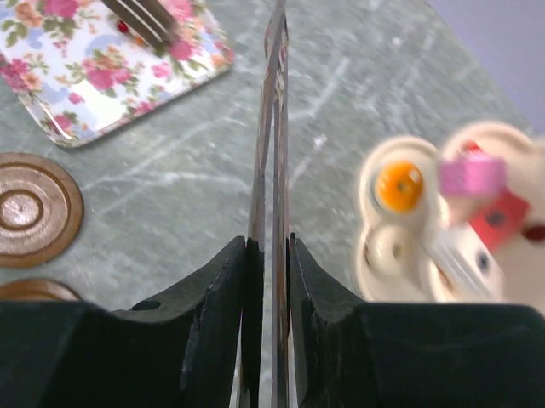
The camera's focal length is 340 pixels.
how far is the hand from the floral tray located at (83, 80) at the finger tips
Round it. Approx. 12 inches.
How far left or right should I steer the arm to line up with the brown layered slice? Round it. 5 inches left.
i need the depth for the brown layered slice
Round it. Approx. 14 inches.
